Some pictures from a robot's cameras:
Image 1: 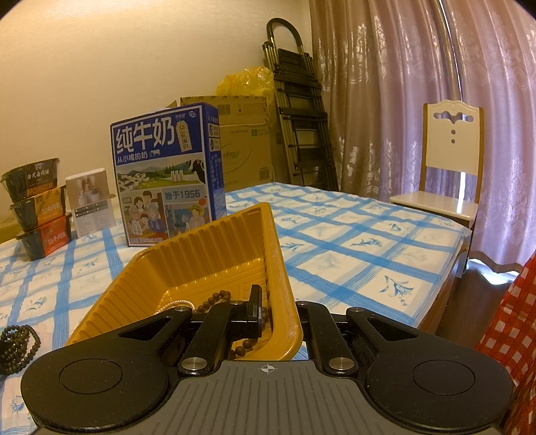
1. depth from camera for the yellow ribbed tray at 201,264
The yellow ribbed tray at 201,264 lies at roughly 12.3 inches from the camera.
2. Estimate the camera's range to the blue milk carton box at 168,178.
From the viewpoint of this photo, the blue milk carton box at 168,178 is 17.8 inches away.
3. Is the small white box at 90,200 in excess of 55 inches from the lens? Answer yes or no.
no
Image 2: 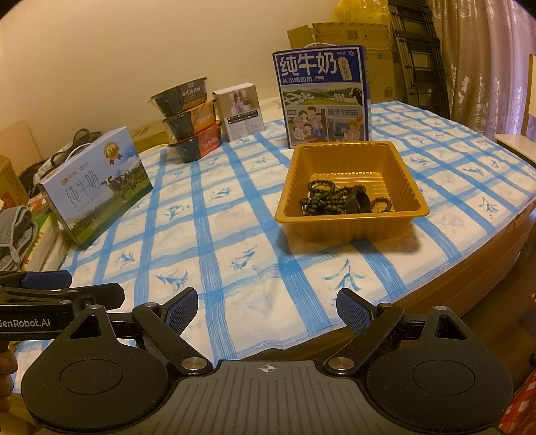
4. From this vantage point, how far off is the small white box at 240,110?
The range from the camera to the small white box at 240,110 is 30.8 inches.
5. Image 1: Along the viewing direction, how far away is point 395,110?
From where the picture was taken, point 395,110 is about 50.6 inches away.
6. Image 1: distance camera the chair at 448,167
Along the camera's viewing axis, the chair at 448,167 is 41.7 inches out.
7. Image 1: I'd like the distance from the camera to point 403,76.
Judging by eye, point 403,76 is 45.7 inches from the camera.
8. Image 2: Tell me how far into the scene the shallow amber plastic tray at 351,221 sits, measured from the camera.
From where the picture was taken, the shallow amber plastic tray at 351,221 is about 12.6 inches away.
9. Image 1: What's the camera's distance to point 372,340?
Point 372,340 sits 2.5 inches from the camera.
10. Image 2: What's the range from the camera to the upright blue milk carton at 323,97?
In camera coordinates, the upright blue milk carton at 323,97 has a depth of 21.4 inches.
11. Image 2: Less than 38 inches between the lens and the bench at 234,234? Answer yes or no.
yes
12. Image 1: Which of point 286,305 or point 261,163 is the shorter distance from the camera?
Comparing how far point 286,305 and point 261,163 are from the camera, the nearer is point 286,305.
